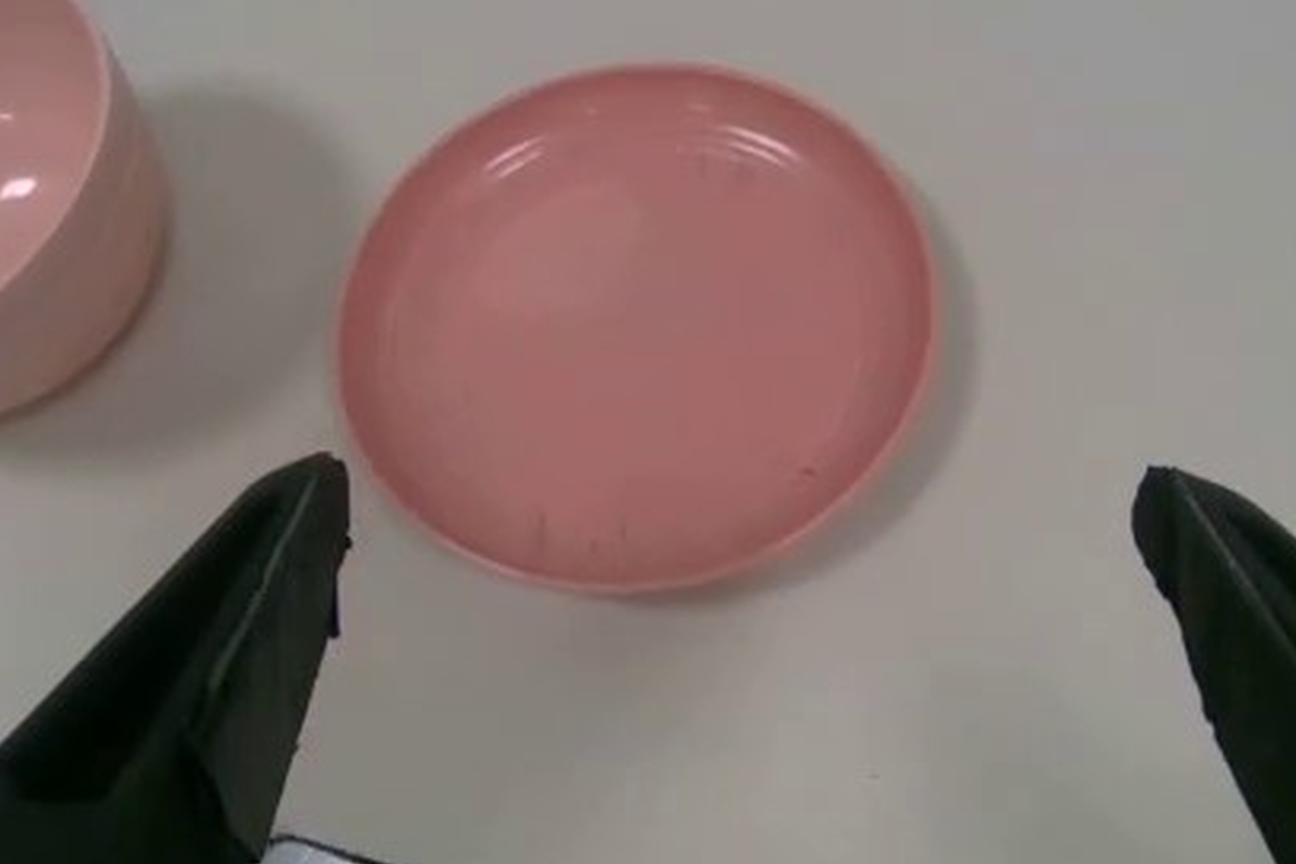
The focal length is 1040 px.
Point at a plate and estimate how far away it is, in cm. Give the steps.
Position in the image: (633, 319)
Endpoints: (338, 328), (938, 328)
Size in the image = 938 − 338 = 600 px
Actual size ≈ 18.0 cm
Depth = focal length × actual size / size in the image = 1040 × 18.0 / 600 = 31.2 cm
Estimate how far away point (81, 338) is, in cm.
29.8
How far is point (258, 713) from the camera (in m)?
0.098
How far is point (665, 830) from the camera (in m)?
0.266
